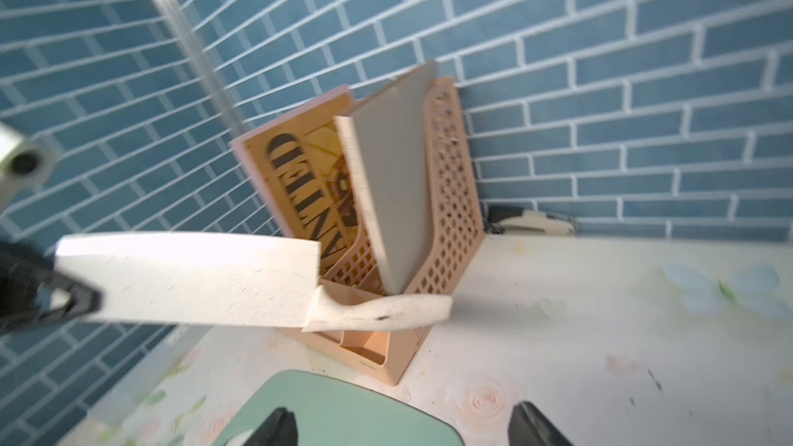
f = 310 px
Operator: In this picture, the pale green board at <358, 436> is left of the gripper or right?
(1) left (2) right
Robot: 1
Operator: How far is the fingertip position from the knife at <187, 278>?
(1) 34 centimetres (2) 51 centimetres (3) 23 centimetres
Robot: 3
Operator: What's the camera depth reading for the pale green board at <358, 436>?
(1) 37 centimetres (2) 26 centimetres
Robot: 1
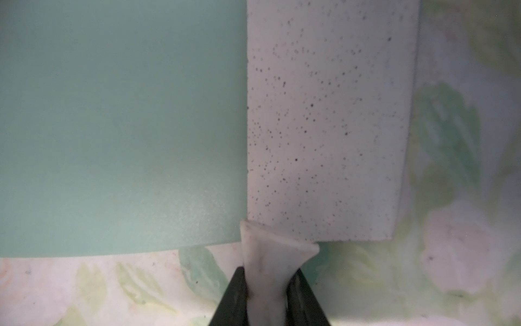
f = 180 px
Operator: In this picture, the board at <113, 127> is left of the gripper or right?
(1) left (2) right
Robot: 1
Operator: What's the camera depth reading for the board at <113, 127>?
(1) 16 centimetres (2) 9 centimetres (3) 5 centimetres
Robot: 2
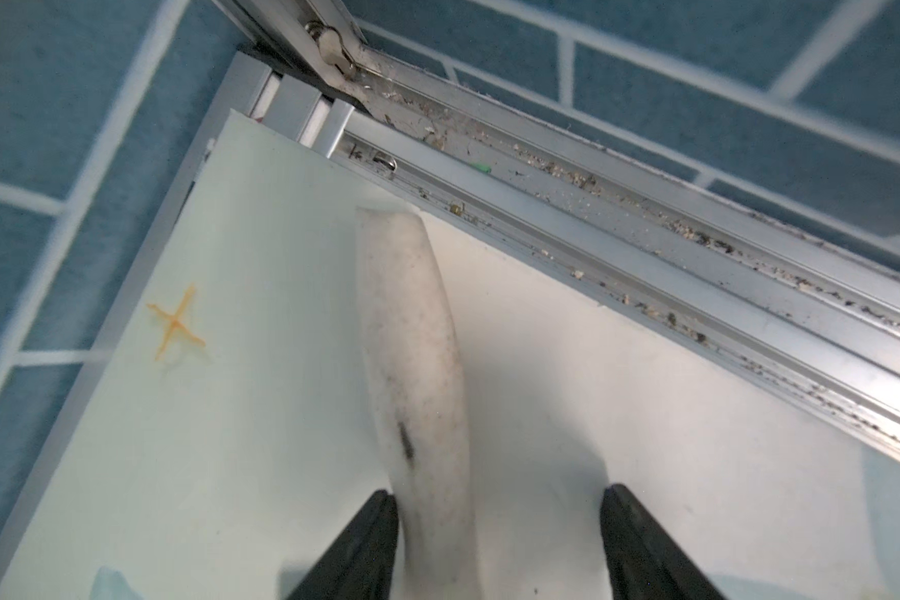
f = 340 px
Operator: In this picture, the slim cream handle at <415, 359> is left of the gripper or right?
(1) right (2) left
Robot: 2
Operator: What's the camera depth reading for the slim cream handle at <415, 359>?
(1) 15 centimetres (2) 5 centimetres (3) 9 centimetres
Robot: 3
